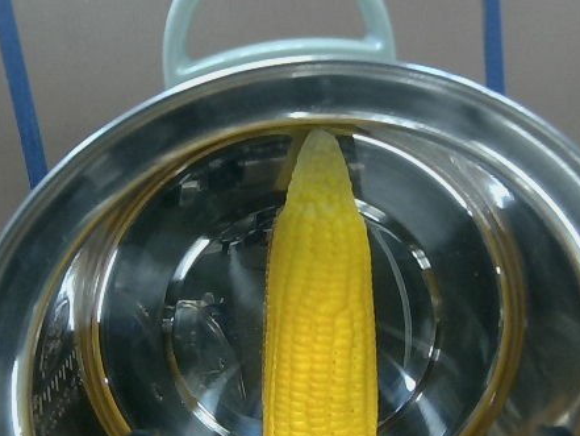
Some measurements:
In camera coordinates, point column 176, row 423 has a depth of 27.8 centimeters.
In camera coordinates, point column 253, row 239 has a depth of 27.2 centimeters.
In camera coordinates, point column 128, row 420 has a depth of 26.5 centimeters.
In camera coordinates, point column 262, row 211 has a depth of 26.6 centimeters.
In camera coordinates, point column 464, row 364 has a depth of 28.5 centimeters.
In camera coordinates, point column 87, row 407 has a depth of 24.6 centimeters.
